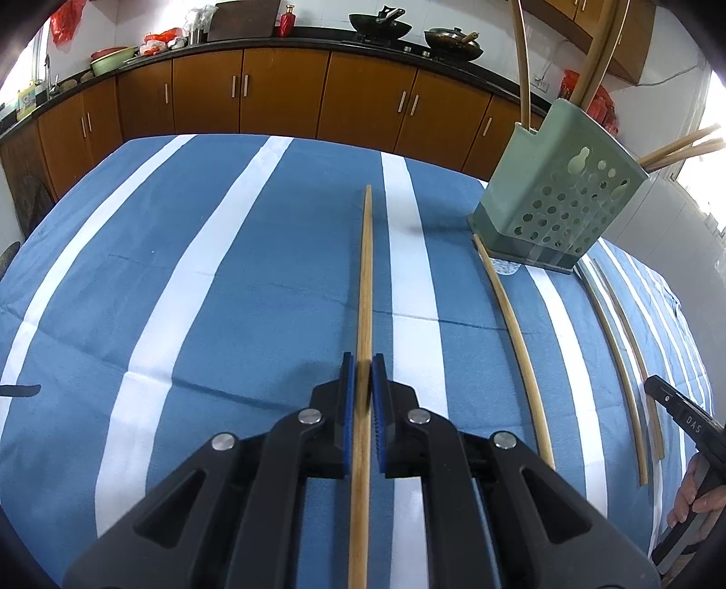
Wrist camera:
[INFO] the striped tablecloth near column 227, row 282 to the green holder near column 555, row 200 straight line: 23 centimeters
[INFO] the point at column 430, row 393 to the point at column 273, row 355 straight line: 8 centimeters
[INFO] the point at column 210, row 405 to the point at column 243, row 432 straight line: 2 centimeters
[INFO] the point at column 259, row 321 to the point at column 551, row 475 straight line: 14 centimeters
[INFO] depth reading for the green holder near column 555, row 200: 17 centimeters
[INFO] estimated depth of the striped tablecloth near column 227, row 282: 14 centimeters
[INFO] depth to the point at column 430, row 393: 13 centimeters
